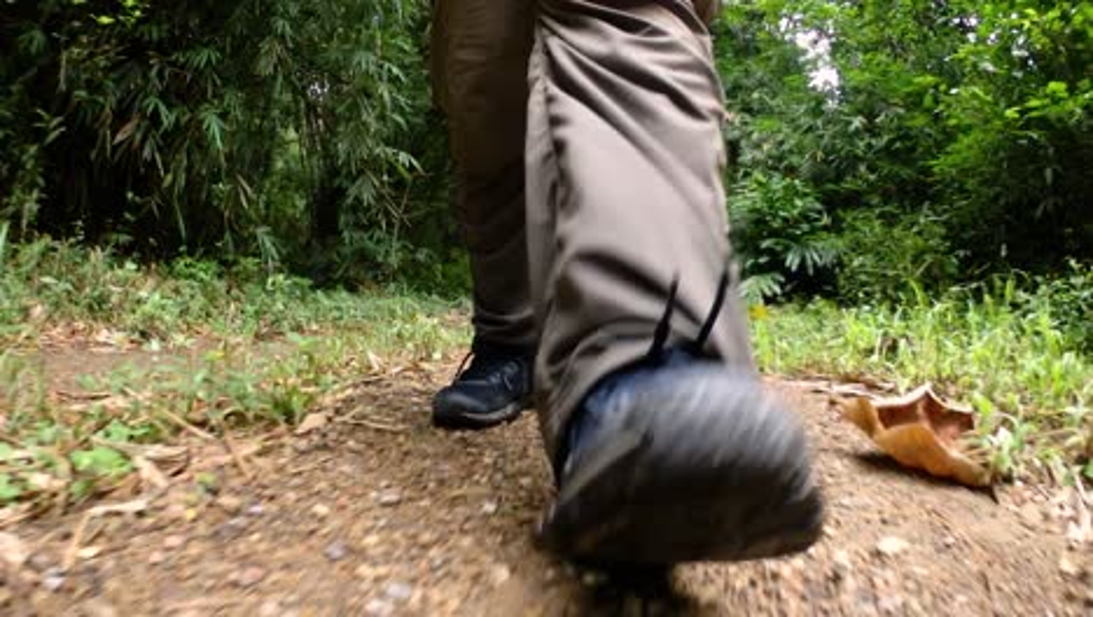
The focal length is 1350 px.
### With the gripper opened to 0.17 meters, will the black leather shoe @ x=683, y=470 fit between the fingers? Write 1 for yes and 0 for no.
1

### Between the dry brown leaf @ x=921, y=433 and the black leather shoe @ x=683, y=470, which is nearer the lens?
the black leather shoe

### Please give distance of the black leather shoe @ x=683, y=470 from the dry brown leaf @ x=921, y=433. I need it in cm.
44.6 centimeters

